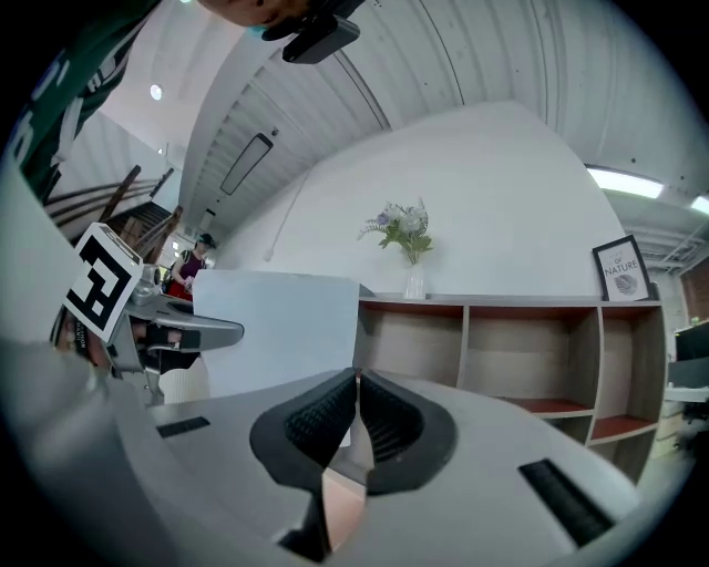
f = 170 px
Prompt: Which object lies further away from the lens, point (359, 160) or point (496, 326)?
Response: Point (359, 160).

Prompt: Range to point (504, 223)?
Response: 0.455 metres.

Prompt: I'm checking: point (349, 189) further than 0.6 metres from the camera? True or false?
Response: True.

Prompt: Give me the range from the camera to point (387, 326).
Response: 0.566 metres.

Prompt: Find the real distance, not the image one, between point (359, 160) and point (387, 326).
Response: 1.296 metres.

